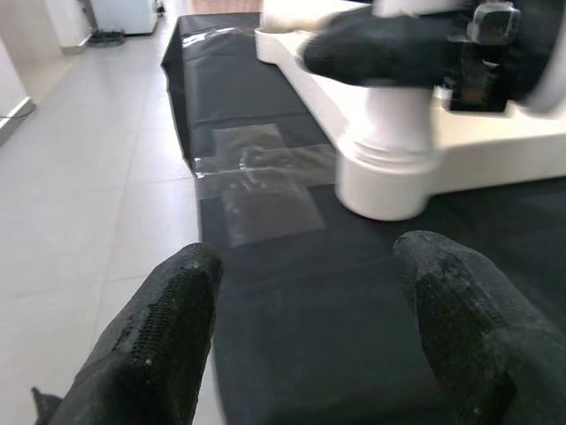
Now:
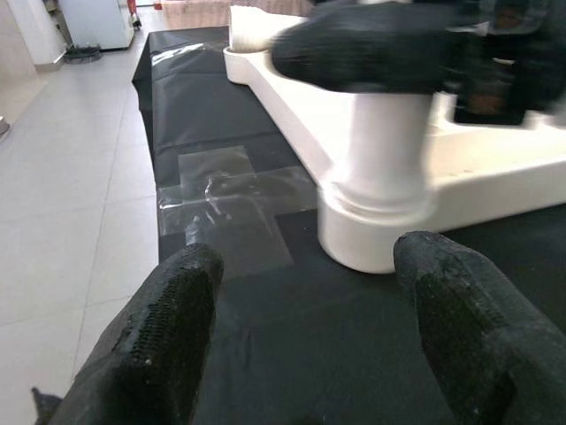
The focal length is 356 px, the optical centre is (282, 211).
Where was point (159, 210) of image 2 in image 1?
[196, 177]
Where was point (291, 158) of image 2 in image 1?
[319, 136]
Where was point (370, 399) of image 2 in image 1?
[397, 345]
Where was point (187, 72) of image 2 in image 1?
[217, 54]
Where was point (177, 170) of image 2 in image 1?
[212, 143]
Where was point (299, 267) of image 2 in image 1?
[330, 232]
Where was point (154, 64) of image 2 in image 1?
[185, 46]
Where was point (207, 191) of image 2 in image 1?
[242, 162]
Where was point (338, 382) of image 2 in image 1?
[367, 329]
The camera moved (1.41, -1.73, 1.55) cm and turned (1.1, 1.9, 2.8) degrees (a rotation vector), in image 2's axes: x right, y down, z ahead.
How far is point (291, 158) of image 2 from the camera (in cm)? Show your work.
Same point in image 1: (319, 136)
Lens distortion: small
With the camera's turn undone = (319, 136) rotated by (-1.1, -1.9, -2.8) degrees = (303, 142)
Disparity in y = 142 − 158 = -16 px
Pixels from centre = 142 − 211 = -69 px
Depth = (focal length × move down − pixels from centre × move ahead) ÷ disparity = (356 × (-1.73) − (-69) × 1.55) ÷ (-16) = (-615.88 − (-106.95)) ÷ (-16) = -508.93 ÷ (-16) = 31.8 cm
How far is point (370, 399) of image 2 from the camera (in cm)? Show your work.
Same point in image 1: (397, 345)
Lens distortion: small
With the camera's turn undone = (397, 345) rotated by (-1.1, -1.9, -2.8) degrees = (391, 346)
Disparity in y = 346 − 399 = -53 px
Pixels from centre = 346 − 211 = 135 px
Depth = (focal length × move down − pixels from centre × move ahead) ÷ disparity = (356 × (-1.73) − 135 × 1.55) ÷ (-53) = (-615.88 − 209.25) ÷ (-53) = -825.13 ÷ (-53) = 15.6 cm
